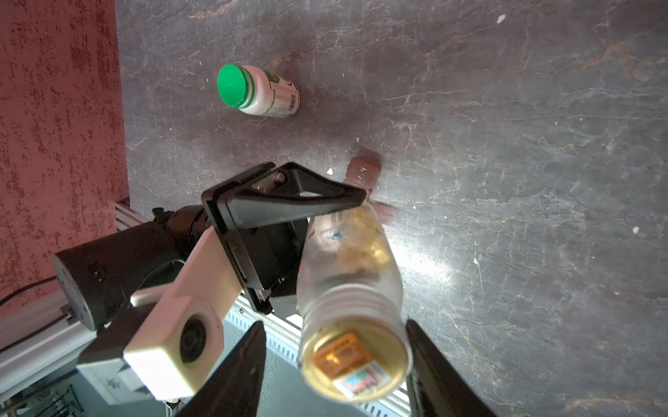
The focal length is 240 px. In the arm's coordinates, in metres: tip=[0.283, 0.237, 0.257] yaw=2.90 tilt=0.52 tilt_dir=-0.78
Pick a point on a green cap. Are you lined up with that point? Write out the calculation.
Green cap: at (233, 84)
Spot straight below the gripper: (327, 336)
Gap right in the picture ~ -0.173 m
Gap up in the picture ~ 0.133 m
Picture right, in the arm's axes = (cos(yaw), sin(yaw)) = (cos(2.90), sin(2.90)) = (-0.971, 0.239)
Picture up, in the arm's axes = (-sin(yaw), cos(yaw)) = (-0.239, -0.971)
Move = gap right * picture right + gap up * picture up = -0.173 * (-0.971, 0.239) + 0.133 * (-0.239, -0.971) = (0.136, -0.170) m
Target = tip + move = (0.283, 0.237) + (0.136, -0.170) = (0.419, 0.067) m
Length of the move = sqrt(0.136**2 + (-0.170)**2) = 0.218 m
Lined up (within 0.02 m)? 0.218 >= 0.02, so no
